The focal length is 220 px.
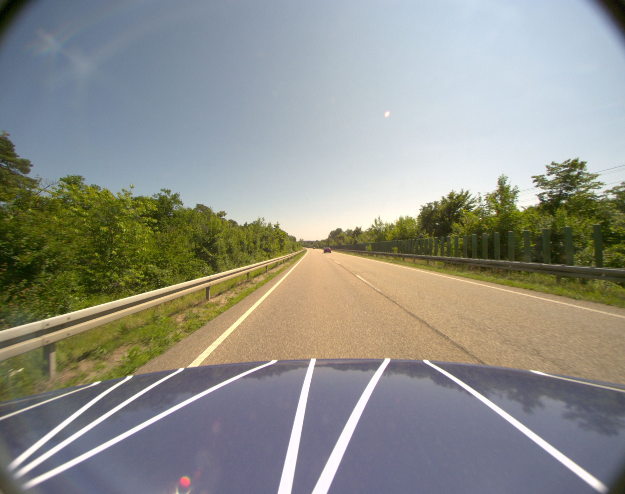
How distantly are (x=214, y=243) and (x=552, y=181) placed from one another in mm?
24093

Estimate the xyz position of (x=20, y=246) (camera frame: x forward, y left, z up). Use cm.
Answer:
(527, 703, 7)

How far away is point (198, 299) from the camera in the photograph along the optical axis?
8176 mm

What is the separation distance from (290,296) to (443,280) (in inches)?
277

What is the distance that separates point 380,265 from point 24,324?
17.4 m

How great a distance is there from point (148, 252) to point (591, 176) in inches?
1010

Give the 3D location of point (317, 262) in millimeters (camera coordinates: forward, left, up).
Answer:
(23212, -372, -1373)

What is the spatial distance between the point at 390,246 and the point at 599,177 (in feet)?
44.7

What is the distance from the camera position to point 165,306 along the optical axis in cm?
467

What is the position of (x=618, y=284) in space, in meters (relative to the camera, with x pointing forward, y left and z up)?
(5.43, -7.53, -0.87)

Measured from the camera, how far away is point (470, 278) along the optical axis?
9671 millimetres

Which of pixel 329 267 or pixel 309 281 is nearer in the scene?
pixel 309 281

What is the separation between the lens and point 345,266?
17.5 meters

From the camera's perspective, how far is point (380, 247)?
25362mm

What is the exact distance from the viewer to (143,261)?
10.8 metres

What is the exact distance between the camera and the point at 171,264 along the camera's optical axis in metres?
11.0

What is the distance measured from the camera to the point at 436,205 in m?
25.0

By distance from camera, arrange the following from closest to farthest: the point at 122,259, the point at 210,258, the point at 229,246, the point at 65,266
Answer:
the point at 65,266, the point at 122,259, the point at 210,258, the point at 229,246

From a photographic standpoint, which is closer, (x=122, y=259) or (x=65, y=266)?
(x=65, y=266)

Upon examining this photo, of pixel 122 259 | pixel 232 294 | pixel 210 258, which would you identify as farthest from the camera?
pixel 210 258

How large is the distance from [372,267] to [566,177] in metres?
14.1

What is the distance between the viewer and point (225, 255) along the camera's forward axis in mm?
15404

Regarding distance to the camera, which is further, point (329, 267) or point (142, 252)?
point (329, 267)
